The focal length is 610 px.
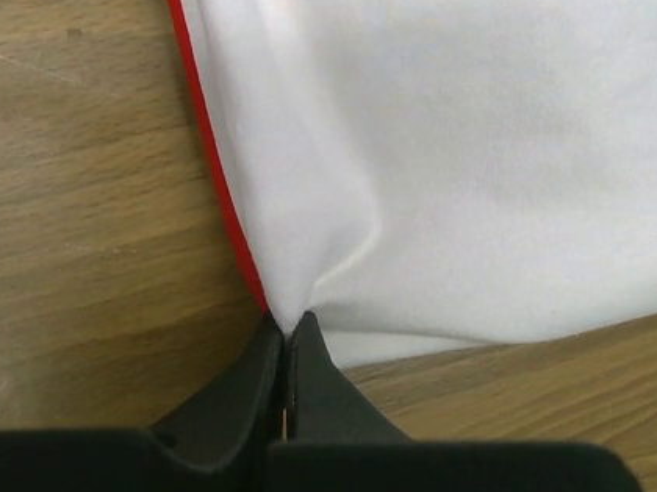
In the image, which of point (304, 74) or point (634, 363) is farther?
point (634, 363)

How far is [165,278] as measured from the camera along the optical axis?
143 millimetres

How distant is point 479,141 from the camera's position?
0.15 metres

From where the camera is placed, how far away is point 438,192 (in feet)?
0.49

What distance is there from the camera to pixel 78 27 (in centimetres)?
12.9

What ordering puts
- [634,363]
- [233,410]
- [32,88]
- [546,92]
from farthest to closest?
[634,363] → [546,92] → [32,88] → [233,410]

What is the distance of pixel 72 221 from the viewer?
0.444ft

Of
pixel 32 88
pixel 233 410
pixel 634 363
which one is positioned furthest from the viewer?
pixel 634 363

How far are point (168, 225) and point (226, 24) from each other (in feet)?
0.15

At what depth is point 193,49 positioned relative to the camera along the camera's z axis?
0.434 feet

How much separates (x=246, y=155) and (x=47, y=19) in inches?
1.97

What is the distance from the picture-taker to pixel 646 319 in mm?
187

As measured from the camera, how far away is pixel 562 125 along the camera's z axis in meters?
0.15

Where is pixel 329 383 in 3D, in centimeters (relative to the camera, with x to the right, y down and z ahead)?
(0.0, 2.2, 9.9)

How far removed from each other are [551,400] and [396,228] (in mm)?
77

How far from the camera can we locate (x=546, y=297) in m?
0.16

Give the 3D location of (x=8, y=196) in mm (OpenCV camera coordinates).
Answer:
(-69, -11, 131)

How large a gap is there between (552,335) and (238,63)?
0.11 meters

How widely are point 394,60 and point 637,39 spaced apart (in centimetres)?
6.4

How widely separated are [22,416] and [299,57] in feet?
0.34

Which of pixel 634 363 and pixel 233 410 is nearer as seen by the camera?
pixel 233 410

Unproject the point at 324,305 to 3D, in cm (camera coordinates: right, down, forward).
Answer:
(-0.1, 1.4, 14.6)

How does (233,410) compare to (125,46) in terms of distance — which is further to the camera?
(125,46)
